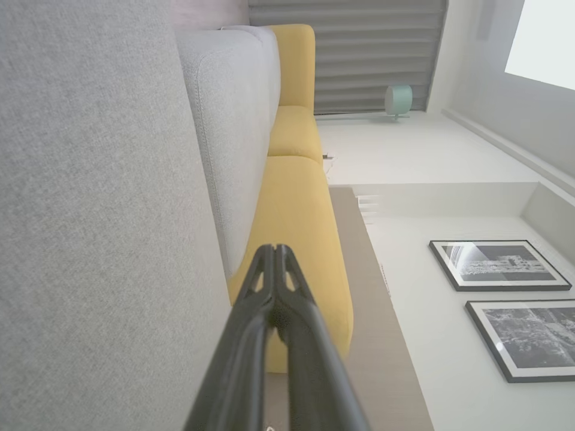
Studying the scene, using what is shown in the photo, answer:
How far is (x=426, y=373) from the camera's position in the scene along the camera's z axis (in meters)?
1.184

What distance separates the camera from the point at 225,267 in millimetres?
735

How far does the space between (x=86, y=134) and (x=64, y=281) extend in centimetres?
8.5

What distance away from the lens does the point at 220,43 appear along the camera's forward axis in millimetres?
708

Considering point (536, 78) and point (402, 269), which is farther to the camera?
point (536, 78)

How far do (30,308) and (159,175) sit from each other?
15.1 centimetres

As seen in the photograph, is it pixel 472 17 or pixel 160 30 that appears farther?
pixel 472 17

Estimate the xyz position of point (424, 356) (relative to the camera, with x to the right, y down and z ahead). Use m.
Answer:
(0.589, 0.608, 1.250)

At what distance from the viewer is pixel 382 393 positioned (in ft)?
2.848

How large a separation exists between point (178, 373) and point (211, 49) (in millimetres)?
604

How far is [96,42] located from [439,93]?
414.6 cm

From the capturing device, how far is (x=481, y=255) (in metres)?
1.778

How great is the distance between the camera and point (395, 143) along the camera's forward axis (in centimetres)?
276.1

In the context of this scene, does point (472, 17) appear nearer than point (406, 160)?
No

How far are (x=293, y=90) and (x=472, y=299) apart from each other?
2.175 meters

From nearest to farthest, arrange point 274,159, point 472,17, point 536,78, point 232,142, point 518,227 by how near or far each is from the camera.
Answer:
1. point 232,142
2. point 274,159
3. point 518,227
4. point 536,78
5. point 472,17

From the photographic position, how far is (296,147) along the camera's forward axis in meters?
1.774

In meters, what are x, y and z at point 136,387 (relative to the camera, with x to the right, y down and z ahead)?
(-0.115, 0.132, 0.209)

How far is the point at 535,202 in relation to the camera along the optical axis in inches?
78.86

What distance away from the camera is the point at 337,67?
348.8 cm

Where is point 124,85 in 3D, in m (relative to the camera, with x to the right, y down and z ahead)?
(-0.117, -0.094, 0.207)

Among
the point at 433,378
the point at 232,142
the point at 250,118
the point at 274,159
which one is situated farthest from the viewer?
the point at 274,159

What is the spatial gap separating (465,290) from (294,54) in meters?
2.262
